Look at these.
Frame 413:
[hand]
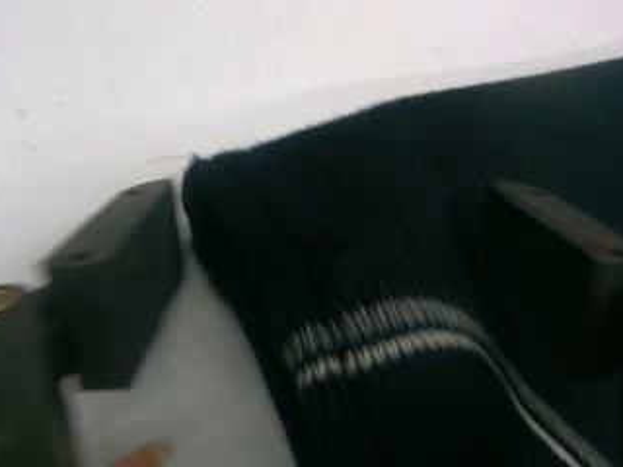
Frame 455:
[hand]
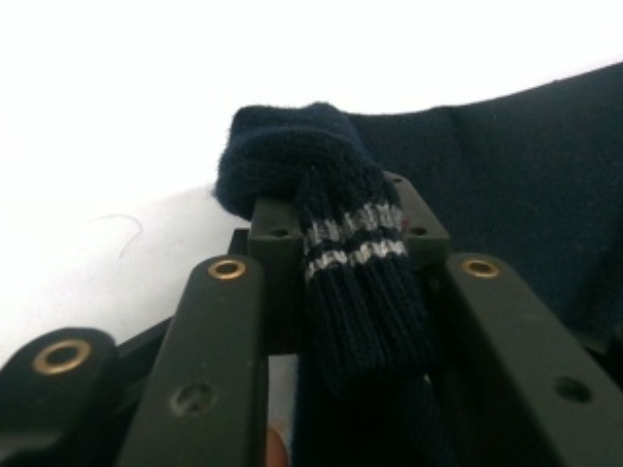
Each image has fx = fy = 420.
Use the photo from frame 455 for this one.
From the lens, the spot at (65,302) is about 11.9 cm away.
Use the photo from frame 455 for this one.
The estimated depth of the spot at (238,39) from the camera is 19.2 cm.
